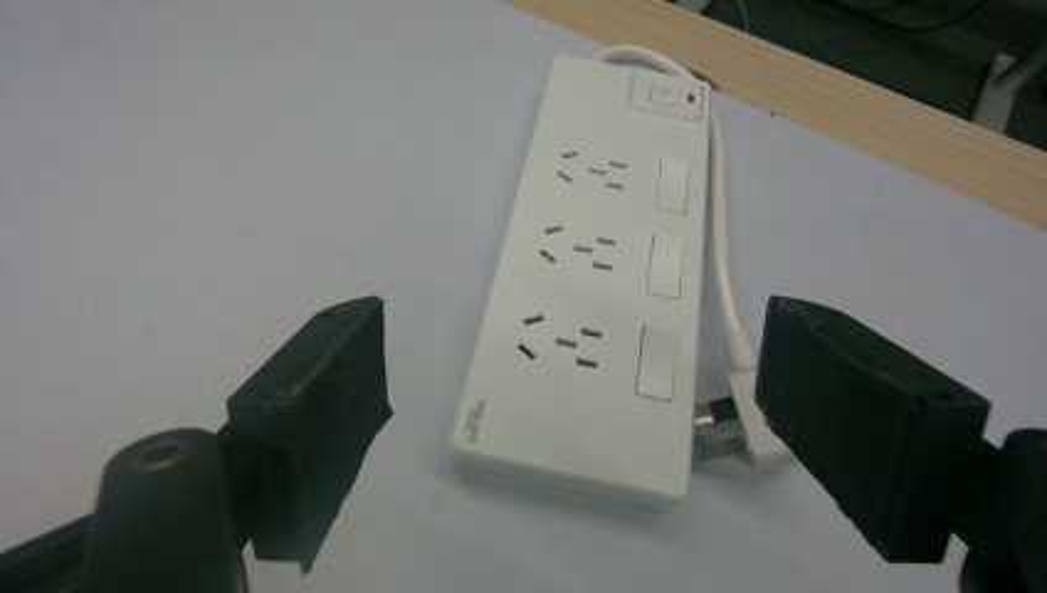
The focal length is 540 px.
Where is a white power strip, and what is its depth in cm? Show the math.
Pixel: (593, 270)
Edges: (502, 254), (699, 294)
Apparent span = √((699 − 502)² + (294 − 254)²) = 201 px
Physical span ≈ 8.3 cm
Distance = focal length × physical span ÷ apparent span = 540 × 8.3 ÷ 201 = 22.3 cm
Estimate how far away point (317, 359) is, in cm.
7.5
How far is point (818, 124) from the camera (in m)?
0.34
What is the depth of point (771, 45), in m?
0.37
